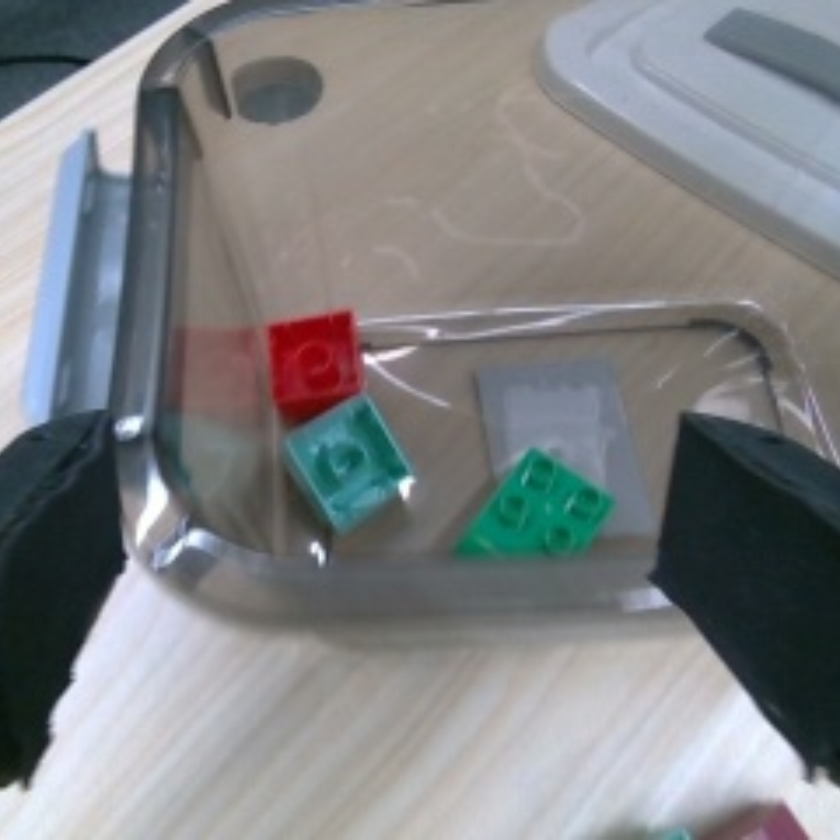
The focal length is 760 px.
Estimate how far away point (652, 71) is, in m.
0.27
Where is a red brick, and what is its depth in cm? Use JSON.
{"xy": [316, 358], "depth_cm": 27.1}
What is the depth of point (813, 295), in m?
0.30
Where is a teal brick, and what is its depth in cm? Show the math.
Position in the image: (348, 460)
Edges: (321, 418), (375, 512)
Span in the image = sqrt((375 - 321)^2 + (512 - 418)^2) = 108 px
Physical span ≈ 3.6 cm
Distance from the camera = focal length * physical span / span in the image = 760 * 3.6 / 108 = 25.3 cm
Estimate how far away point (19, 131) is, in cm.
36.7
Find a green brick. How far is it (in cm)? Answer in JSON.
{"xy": [537, 509], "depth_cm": 23.9}
